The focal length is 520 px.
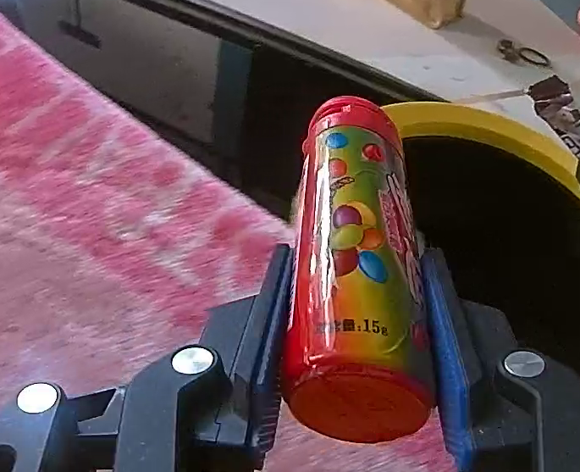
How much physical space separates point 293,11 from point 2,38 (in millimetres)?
433

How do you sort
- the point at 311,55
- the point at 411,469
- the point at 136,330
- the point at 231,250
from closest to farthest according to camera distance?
the point at 411,469, the point at 136,330, the point at 231,250, the point at 311,55

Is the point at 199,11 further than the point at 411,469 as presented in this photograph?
Yes

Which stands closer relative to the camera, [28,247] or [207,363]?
[207,363]

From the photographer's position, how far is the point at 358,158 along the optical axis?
124mm

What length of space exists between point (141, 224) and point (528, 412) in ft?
0.608

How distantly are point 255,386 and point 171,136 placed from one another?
0.827 meters

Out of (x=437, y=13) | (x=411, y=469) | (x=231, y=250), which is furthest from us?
(x=437, y=13)

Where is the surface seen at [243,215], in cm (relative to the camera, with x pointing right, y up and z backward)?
(-2.1, 0.9, -23.6)

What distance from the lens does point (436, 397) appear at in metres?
0.090

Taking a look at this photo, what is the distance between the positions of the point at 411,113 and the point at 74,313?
29.9 cm

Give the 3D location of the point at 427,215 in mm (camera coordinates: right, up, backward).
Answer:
(121, 17, -451)

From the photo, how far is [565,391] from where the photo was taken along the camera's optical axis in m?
0.070

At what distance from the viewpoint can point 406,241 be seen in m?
0.110

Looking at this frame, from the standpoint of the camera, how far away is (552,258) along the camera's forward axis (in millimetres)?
420

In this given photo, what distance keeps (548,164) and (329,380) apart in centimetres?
38.2

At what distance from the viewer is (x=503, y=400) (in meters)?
0.076

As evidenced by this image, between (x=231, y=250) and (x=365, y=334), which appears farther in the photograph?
(x=231, y=250)

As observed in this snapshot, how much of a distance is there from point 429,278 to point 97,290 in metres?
0.142

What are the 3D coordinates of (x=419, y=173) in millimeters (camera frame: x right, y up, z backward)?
(108, 51, -423)

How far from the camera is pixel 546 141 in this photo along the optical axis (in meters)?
0.399

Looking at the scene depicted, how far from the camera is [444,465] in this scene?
0.175m

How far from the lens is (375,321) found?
0.298 feet
